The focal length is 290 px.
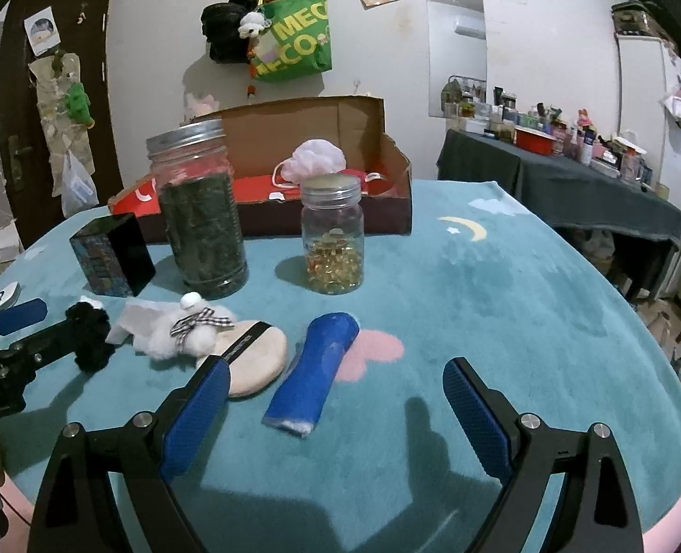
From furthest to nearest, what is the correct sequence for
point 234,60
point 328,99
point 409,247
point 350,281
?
point 234,60, point 328,99, point 409,247, point 350,281

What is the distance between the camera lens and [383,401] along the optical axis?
0.429 feet

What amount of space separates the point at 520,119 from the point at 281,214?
128.6cm

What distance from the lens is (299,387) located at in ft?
0.407

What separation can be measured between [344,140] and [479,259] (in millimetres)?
330

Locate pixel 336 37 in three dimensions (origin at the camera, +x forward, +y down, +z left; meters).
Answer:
(0.945, -1.053, 0.013)

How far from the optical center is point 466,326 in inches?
6.72

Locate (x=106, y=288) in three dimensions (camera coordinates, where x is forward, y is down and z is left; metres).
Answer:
(0.202, 0.011, 0.216)

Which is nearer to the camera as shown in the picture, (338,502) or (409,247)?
(338,502)

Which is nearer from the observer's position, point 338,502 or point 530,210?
point 338,502

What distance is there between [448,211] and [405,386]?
264 mm

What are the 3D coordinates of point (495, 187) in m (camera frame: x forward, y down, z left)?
(0.420, -0.150, -0.262)

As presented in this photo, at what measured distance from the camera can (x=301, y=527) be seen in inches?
3.10

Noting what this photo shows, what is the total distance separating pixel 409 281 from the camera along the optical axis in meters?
0.215

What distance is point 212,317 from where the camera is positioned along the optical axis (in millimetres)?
156

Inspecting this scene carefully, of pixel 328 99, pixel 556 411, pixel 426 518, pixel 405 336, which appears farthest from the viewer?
pixel 328 99

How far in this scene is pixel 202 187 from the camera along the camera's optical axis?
16.2 centimetres

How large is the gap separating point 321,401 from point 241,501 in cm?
6.0

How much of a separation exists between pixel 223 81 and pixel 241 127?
975mm

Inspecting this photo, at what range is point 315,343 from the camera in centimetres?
14.5

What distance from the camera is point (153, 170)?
0.151 meters

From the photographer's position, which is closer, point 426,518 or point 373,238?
point 426,518

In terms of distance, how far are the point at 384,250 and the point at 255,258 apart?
0.116 metres
